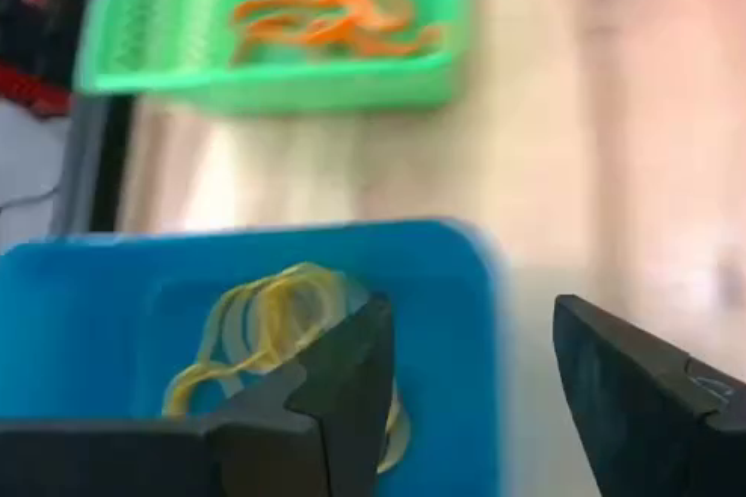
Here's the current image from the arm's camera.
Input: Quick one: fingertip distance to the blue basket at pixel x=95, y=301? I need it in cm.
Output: 18.1 cm
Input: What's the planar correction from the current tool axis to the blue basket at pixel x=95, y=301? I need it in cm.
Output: left 15.3 cm; down 4.4 cm
